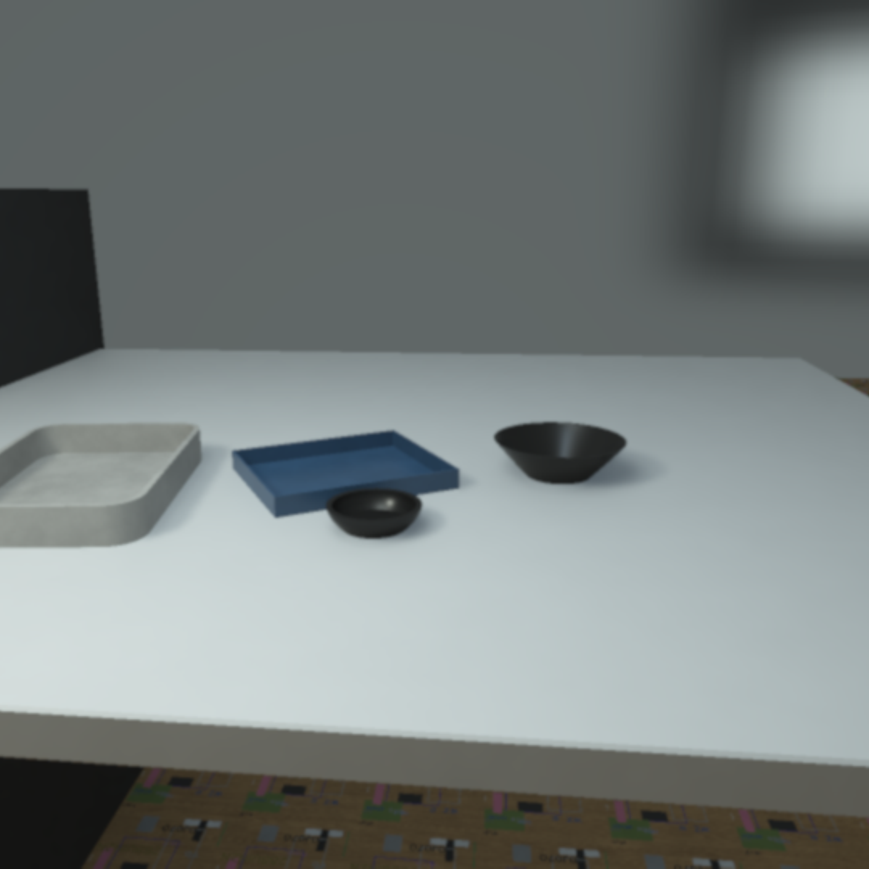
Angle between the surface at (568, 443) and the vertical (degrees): 42
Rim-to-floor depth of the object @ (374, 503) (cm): 1.4
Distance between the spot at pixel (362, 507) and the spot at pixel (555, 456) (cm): 21.6
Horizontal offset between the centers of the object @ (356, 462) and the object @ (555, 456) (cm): 19.2
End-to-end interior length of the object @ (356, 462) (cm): 15.7
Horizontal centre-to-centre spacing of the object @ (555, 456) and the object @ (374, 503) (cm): 20.0
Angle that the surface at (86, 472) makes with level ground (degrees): 0
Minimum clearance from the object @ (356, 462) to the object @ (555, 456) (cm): 4.2
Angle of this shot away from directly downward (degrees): 74
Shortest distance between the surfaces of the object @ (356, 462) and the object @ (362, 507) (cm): 1.2
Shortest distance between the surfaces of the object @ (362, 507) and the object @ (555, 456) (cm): 10.7
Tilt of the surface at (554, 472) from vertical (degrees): 42
